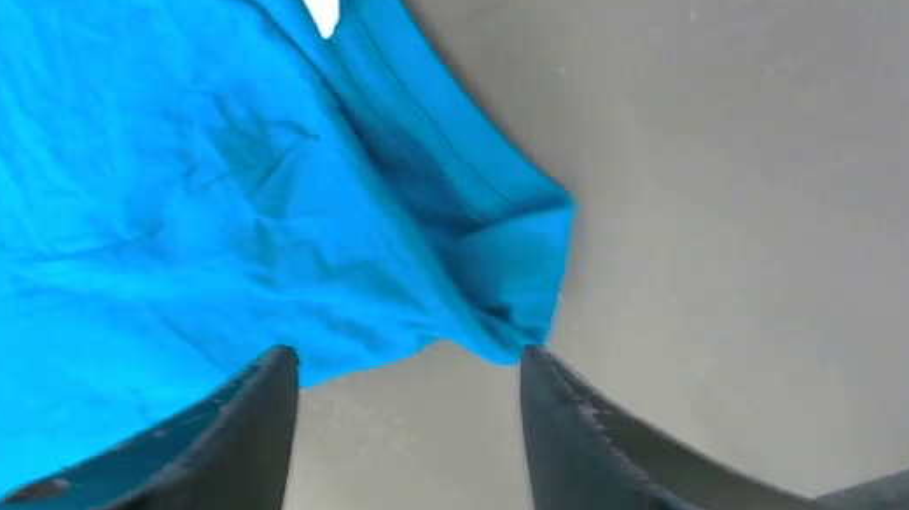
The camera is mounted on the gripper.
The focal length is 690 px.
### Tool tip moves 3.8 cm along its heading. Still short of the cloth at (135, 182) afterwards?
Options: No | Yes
Yes

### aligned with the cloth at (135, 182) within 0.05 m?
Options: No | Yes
No

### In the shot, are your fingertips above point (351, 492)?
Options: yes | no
yes

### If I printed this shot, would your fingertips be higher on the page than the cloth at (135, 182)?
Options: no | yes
no

